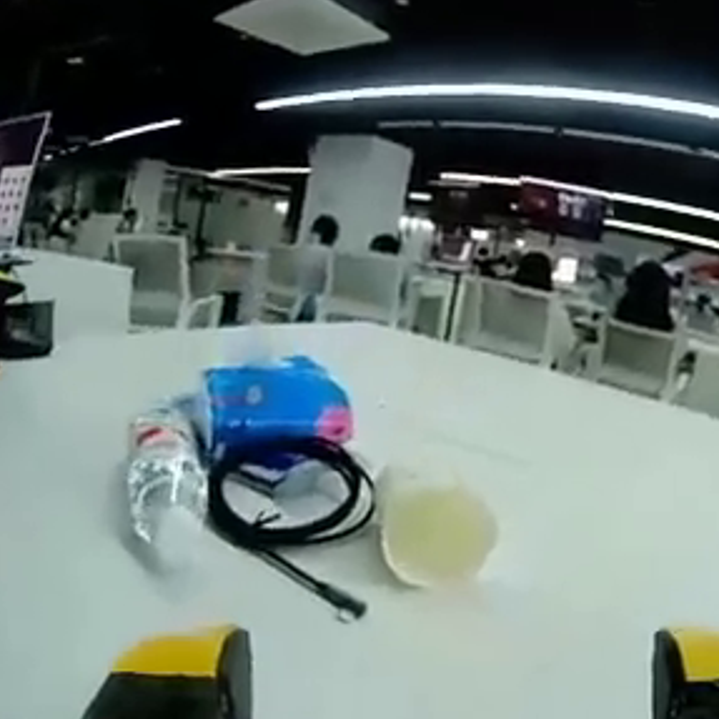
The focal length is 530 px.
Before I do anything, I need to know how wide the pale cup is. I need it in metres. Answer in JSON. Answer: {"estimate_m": 0.075}
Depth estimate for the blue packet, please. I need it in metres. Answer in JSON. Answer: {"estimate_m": 0.458}
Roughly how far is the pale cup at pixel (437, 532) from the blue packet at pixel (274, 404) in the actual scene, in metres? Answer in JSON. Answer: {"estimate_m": 0.209}
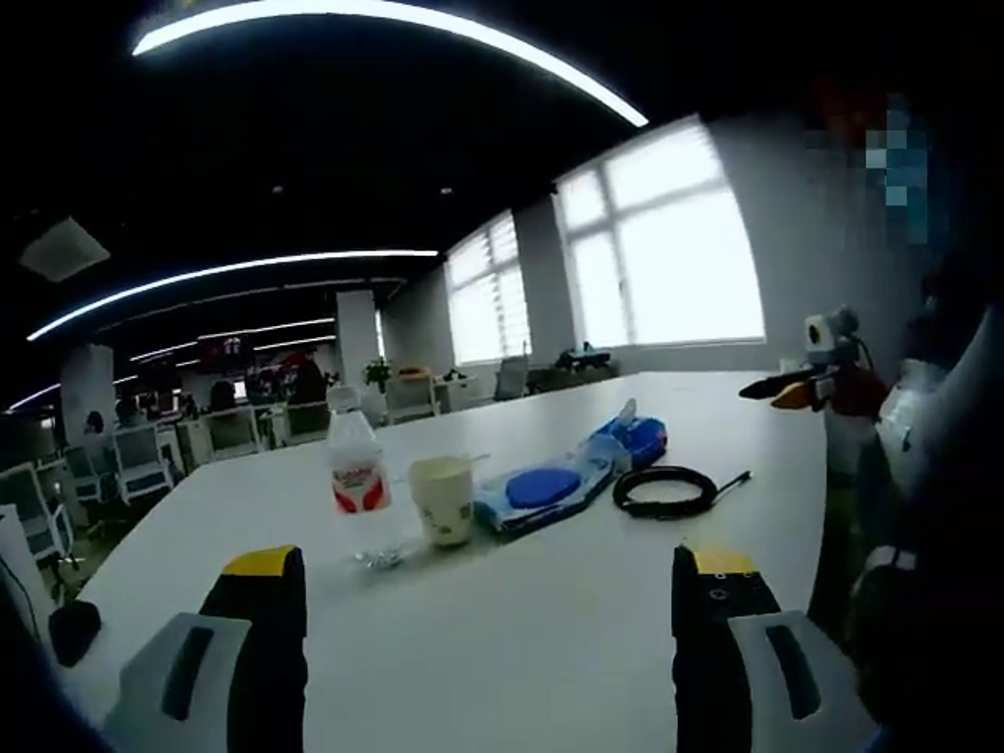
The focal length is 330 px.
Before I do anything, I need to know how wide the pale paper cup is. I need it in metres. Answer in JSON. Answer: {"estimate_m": 0.056}
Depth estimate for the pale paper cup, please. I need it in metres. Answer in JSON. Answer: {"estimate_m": 0.306}
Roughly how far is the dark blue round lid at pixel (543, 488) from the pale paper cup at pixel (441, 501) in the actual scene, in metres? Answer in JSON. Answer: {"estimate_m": 0.149}
